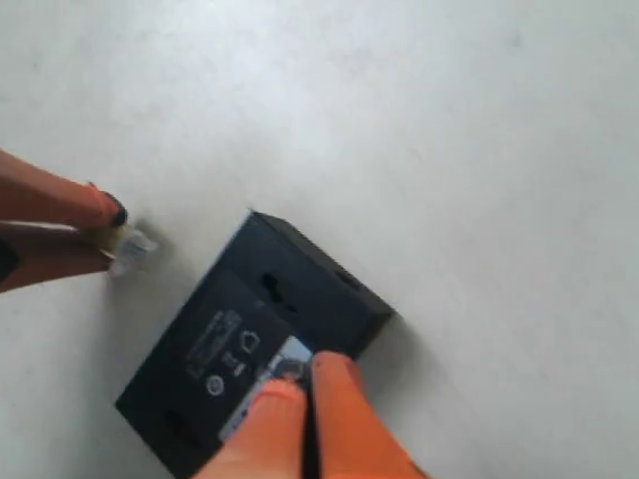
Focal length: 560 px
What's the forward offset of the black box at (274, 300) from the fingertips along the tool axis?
About 3.8 centimeters
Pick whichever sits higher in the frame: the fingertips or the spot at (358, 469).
The fingertips
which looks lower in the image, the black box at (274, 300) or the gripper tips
The gripper tips
